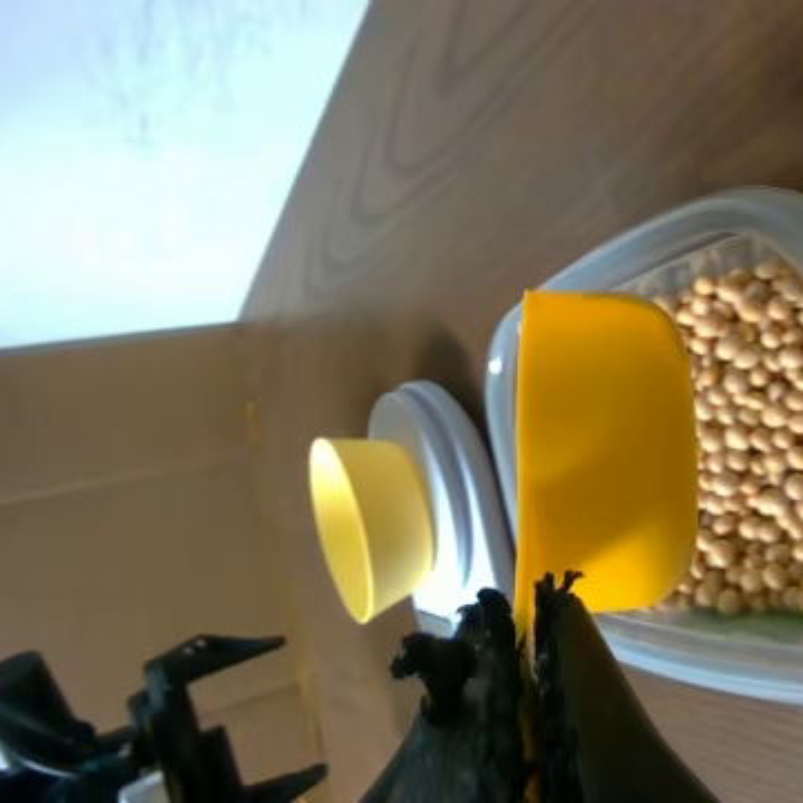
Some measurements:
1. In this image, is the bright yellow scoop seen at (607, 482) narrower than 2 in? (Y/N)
Y.
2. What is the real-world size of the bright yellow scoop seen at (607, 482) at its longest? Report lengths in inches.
About 2.2 in.
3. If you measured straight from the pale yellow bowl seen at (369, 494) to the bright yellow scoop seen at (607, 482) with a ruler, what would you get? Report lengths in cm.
About 32.0 cm.
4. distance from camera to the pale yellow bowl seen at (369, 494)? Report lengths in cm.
About 42.1 cm.
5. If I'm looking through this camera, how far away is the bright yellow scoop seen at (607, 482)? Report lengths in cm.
About 11.8 cm.
